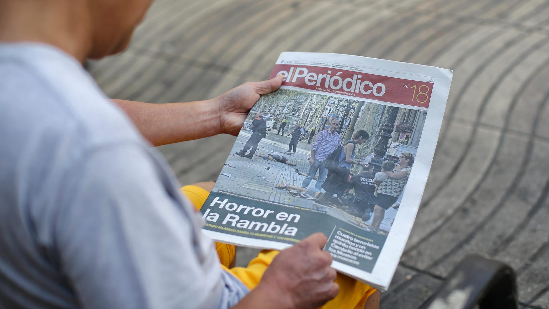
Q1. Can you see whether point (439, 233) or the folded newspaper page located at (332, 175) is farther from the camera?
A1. Point (439, 233)

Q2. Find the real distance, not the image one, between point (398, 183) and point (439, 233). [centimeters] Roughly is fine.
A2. Approx. 52 cm

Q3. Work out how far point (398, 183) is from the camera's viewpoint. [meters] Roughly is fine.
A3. Approx. 0.84 m

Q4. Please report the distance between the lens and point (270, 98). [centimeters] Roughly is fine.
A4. Approx. 101 cm

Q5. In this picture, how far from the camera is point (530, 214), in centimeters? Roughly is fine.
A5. Approx. 130 cm

